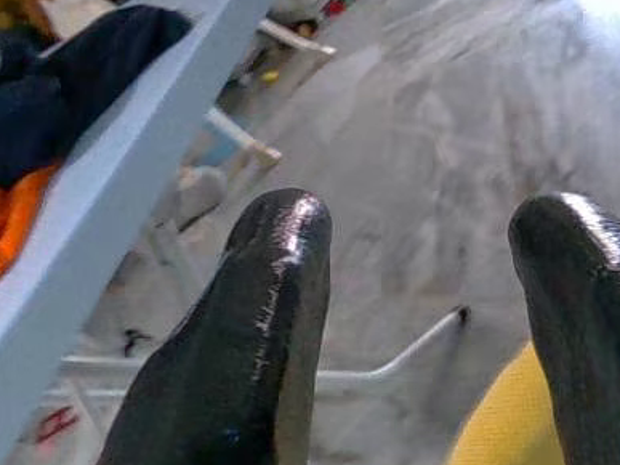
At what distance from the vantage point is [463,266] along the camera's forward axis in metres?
1.19

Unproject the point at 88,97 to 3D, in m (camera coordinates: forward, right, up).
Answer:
(0.589, -0.192, 0.120)

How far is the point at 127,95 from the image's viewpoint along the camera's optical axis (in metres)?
0.58

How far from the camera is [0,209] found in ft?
1.66

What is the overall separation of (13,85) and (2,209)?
9.9 cm

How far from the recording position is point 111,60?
0.61 meters

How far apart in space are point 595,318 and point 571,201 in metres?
0.03

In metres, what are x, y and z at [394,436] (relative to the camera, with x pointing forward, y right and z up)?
(1.052, 0.139, -0.326)

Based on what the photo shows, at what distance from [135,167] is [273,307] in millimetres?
445

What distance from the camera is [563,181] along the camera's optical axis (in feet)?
3.90

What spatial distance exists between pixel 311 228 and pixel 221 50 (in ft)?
1.76

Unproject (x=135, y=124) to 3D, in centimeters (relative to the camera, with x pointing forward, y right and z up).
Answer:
(52.2, -13.5, 8.5)

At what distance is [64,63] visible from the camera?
1.983ft

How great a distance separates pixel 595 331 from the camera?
6.9 centimetres

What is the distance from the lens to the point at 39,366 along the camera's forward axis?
16.11 inches

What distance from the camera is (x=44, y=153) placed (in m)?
0.53
